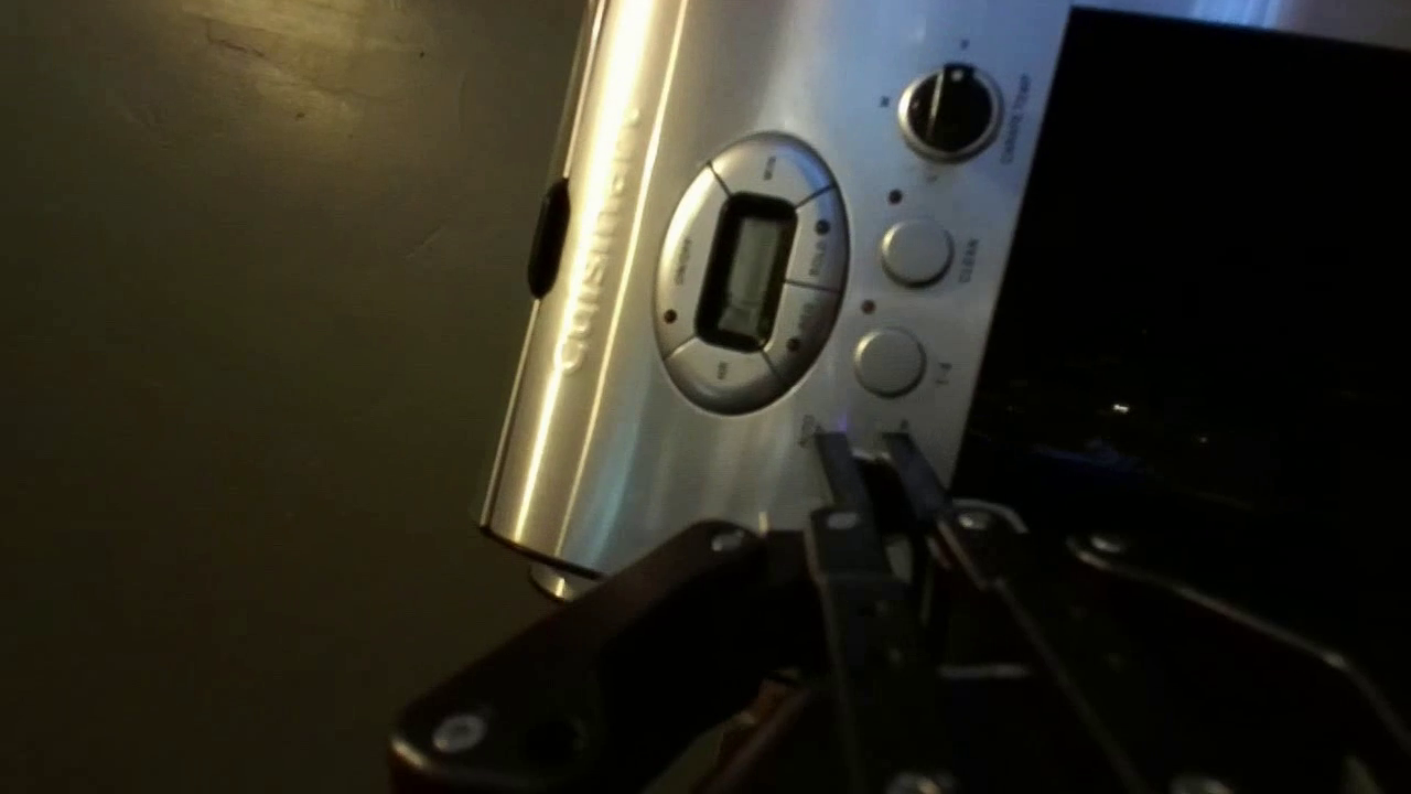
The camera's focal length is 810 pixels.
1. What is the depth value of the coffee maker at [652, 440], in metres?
about 0.184 metres
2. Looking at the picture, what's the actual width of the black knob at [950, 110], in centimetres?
about 2.0 centimetres
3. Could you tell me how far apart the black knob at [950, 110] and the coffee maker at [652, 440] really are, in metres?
about 0.095 metres
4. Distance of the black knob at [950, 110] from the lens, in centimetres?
about 16.7 centimetres
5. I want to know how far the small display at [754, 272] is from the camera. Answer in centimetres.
about 18.2 centimetres
